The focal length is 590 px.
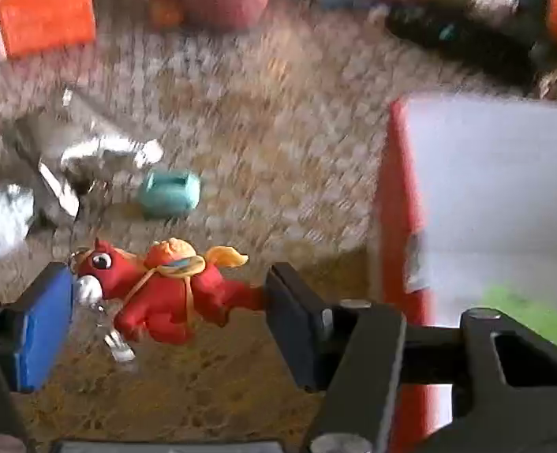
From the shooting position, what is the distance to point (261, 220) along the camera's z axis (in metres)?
0.372

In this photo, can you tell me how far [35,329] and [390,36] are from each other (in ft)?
1.684

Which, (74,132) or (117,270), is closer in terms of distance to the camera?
(117,270)

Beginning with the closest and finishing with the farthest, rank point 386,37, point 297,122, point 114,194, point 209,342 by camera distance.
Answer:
point 209,342 < point 114,194 < point 297,122 < point 386,37

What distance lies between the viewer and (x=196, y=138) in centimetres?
42.5

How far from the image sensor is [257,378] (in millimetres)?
295

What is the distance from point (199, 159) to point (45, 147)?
0.365 feet

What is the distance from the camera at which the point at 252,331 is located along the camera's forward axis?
315mm

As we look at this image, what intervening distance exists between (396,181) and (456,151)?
57 millimetres

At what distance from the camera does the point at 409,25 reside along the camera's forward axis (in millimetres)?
536

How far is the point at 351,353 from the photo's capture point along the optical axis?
0.085 metres

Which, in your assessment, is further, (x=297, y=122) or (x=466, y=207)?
(x=297, y=122)

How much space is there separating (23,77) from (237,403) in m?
0.353

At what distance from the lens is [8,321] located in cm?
9.1

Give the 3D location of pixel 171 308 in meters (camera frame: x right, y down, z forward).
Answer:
(-0.024, 0.019, 0.133)

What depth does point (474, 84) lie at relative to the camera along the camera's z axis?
494 millimetres

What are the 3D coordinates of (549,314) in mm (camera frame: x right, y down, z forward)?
(155, 54, 309)
